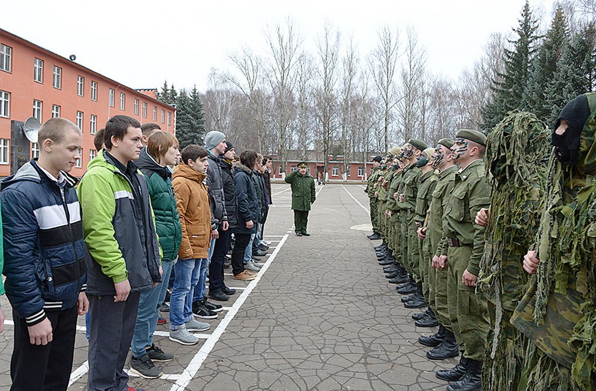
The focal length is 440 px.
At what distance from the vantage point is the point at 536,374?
7.84 ft

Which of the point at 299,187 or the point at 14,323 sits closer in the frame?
the point at 14,323

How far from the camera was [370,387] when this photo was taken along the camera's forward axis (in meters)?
3.77

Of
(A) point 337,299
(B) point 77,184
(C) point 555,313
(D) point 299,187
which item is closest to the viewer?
(C) point 555,313

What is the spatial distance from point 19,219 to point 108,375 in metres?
1.34

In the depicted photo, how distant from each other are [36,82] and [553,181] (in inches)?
1536

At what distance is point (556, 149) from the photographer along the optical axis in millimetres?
2293

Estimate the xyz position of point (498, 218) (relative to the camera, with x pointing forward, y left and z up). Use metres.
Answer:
(3.14, -1.43, -0.16)

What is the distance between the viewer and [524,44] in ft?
113

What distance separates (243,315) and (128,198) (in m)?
2.86

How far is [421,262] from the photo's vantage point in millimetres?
5719

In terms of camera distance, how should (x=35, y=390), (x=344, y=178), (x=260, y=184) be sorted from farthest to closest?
(x=344, y=178) > (x=260, y=184) > (x=35, y=390)

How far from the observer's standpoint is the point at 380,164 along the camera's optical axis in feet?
38.7

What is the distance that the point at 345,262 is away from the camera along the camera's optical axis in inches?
363

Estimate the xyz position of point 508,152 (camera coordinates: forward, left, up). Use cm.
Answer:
(321, -154, 31)

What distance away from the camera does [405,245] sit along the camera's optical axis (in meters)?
7.00

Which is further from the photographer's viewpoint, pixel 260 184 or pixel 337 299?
pixel 260 184

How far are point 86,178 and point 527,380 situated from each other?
3165 millimetres

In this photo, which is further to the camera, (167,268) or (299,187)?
(299,187)

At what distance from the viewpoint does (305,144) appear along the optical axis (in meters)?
55.7

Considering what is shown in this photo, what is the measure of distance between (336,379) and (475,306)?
1.37m

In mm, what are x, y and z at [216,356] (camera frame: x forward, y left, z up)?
(4375, 814, -1602)

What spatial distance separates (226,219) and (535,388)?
15.4ft
